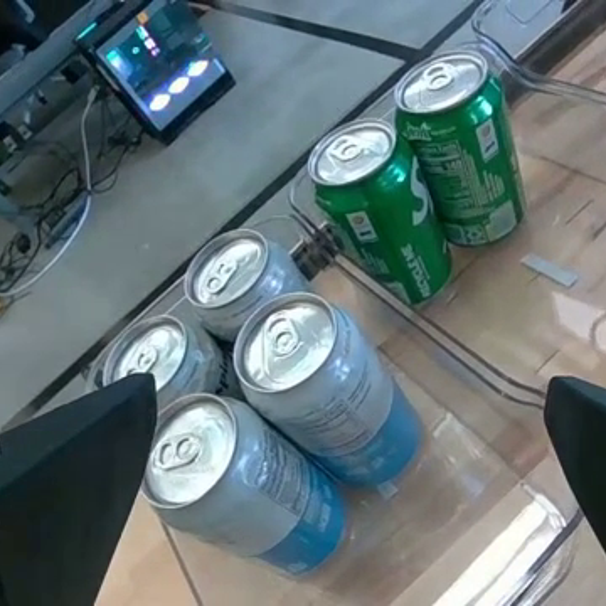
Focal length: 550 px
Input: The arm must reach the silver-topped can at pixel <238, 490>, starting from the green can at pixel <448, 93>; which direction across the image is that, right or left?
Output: left
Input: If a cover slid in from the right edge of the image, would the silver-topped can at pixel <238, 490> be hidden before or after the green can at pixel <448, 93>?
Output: after
